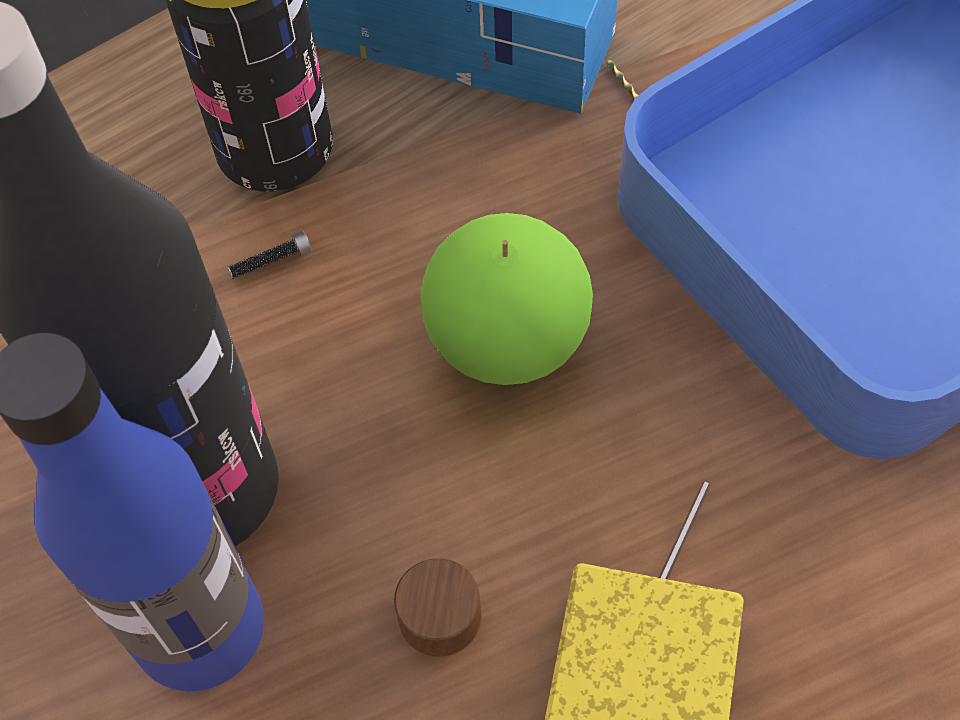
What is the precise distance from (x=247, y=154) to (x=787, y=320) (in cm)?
28.4

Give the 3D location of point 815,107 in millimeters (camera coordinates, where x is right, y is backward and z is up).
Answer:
(183, -742, 138)

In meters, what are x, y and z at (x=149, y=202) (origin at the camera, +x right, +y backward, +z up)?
(-0.114, -0.467, 0.054)

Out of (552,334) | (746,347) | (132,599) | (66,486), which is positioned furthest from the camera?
(746,347)

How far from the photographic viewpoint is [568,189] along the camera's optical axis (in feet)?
2.374

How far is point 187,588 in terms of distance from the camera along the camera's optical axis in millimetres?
507

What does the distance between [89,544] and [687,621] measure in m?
0.246

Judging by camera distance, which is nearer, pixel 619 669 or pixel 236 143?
pixel 619 669

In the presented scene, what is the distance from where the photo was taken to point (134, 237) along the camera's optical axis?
17.87 inches

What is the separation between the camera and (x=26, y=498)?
643mm

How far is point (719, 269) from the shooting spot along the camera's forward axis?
25.44 inches

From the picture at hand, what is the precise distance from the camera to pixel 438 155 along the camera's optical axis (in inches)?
29.04

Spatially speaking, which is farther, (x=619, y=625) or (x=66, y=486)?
(x=619, y=625)

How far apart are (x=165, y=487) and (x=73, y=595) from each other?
178mm

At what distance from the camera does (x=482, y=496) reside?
637 millimetres

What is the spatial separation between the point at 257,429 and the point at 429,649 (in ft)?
0.399

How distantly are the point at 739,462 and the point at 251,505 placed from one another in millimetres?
228

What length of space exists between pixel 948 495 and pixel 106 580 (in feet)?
1.250

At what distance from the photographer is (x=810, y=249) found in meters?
0.696

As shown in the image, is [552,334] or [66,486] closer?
[66,486]

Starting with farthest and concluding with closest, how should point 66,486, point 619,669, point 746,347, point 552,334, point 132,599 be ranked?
point 746,347
point 552,334
point 619,669
point 132,599
point 66,486

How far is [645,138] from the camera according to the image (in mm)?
707

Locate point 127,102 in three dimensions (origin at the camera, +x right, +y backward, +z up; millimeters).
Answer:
(-198, -763, 145)
